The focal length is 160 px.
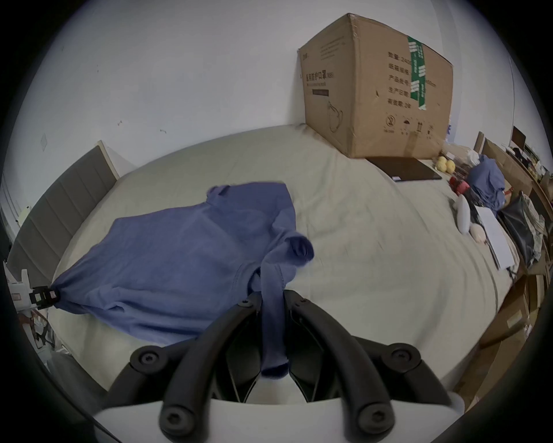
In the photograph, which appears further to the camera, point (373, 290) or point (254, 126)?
point (254, 126)

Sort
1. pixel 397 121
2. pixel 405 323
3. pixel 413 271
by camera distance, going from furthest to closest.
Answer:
pixel 397 121 > pixel 413 271 > pixel 405 323

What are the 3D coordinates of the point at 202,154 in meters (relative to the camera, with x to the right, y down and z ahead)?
(-0.407, -0.373, 0.795)

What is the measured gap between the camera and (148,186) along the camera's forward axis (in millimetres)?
626

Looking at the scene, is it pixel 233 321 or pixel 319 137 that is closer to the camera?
pixel 233 321

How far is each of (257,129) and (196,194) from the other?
2.219 ft

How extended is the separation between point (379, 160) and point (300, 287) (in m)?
0.540

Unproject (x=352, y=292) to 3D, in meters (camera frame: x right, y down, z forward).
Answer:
(0.110, 0.102, 0.206)

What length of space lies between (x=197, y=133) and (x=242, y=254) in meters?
0.949

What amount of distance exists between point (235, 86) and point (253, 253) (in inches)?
37.82

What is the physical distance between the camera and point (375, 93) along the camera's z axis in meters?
0.332

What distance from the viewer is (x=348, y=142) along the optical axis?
45.0 cm

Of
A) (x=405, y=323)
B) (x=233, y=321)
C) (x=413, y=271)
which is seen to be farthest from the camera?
(x=413, y=271)

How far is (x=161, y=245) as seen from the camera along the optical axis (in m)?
0.295

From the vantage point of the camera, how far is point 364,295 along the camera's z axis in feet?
0.654

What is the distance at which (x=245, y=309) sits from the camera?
81 millimetres

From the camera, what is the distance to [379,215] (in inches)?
12.06

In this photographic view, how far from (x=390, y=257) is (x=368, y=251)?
0.145 ft

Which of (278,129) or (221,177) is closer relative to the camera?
(221,177)

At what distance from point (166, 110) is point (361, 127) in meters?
1.051

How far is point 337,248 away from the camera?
0.265 m

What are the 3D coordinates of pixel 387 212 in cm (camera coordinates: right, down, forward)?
(24.5, -2.0, 30.9)

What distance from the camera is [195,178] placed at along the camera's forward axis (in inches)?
21.84
